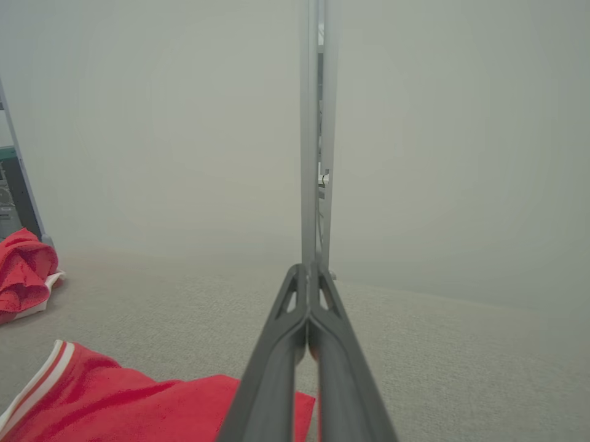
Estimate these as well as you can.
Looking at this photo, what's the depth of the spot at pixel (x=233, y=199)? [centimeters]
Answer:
The camera is 79.5 centimeters from the spot at pixel (x=233, y=199).
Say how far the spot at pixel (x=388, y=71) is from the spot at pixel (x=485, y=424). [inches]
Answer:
The distance is about 23.5 inches.
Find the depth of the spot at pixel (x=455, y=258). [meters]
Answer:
That's 0.659 meters.
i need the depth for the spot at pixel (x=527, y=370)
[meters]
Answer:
Somewhere near 0.275 meters.
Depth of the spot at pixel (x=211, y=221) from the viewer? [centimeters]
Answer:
About 83.9 centimeters from the camera.
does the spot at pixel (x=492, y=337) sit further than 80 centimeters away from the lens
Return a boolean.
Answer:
false
